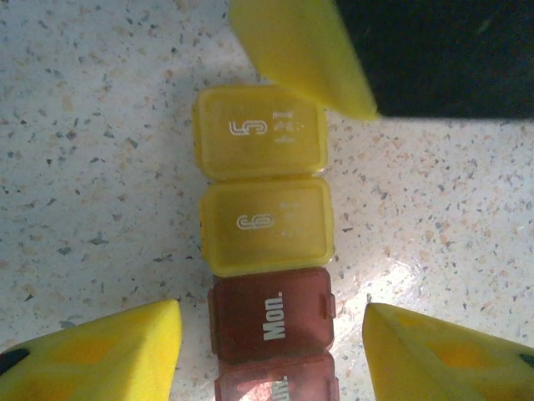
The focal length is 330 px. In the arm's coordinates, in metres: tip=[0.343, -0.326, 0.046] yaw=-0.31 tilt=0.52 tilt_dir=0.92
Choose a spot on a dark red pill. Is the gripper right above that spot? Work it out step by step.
Dark red pill: at (271, 314)
Going straight down, the gripper lands at: (266, 309)
Gap right in the picture ≈ 0.002 m
Gap up in the picture ≈ -0.003 m
Picture right, in the arm's axes = (cos(yaw), sin(yaw)) = (cos(-0.31), sin(-0.31)) = (0.952, -0.305)
Picture up, in the arm's axes = (-sin(yaw), cos(yaw)) = (0.305, 0.952)
Move = gap right × picture right + gap up × picture up = 0.002 × (0.952, -0.305) + (-0.003) × (0.305, 0.952) = (0.001, -0.003) m
Goal = tip + move = (0.343, -0.326) + (0.001, -0.003) = (0.344, -0.329) m
Distance to move = √(0.001² + (-0.003)²) = 0.003 m
Lined up (within 0.02 m)? 0.003 < 0.02, so yes
